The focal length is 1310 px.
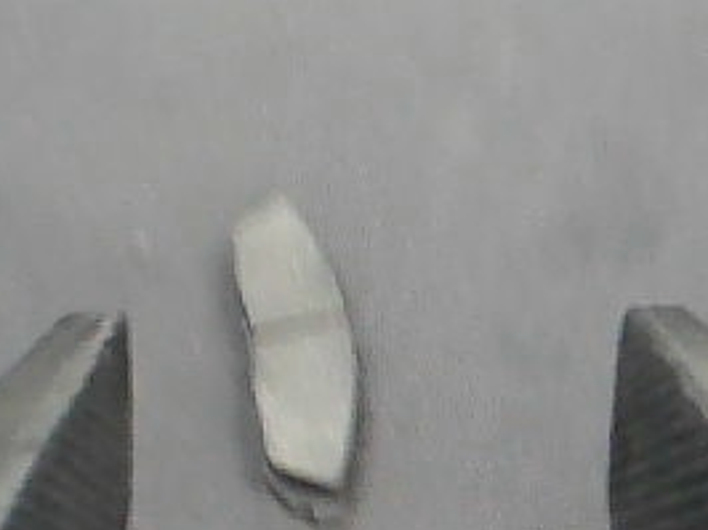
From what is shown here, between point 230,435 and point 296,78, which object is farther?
point 296,78

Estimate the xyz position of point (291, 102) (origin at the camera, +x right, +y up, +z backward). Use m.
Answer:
(-0.024, 0.061, -0.495)

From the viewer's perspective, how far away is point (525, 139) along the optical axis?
0.487 m

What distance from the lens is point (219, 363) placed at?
1.463 ft

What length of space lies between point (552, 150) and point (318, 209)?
9.0 cm

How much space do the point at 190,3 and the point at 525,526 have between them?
0.784 ft

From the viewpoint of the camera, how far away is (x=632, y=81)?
1.635 ft

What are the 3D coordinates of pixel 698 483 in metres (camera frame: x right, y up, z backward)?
(0.025, -0.016, -0.100)

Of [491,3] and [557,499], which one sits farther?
[491,3]

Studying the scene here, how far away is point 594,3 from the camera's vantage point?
1.696 feet

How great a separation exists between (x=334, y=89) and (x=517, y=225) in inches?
3.50

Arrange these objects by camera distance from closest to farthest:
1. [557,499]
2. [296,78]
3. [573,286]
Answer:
[557,499] → [573,286] → [296,78]

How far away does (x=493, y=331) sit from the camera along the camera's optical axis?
45.0cm

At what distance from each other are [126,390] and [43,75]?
40.1 centimetres

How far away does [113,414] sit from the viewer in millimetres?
116

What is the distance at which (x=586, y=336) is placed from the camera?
44.9cm

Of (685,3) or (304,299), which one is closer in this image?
(304,299)

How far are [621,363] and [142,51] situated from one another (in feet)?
1.316

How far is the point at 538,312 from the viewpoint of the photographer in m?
0.453

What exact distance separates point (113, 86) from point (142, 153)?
3.4 centimetres

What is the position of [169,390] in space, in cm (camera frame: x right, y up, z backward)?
(-6.0, -4.0, -44.2)

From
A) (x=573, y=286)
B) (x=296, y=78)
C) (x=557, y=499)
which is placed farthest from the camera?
(x=296, y=78)

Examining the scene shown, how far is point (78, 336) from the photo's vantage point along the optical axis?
114mm
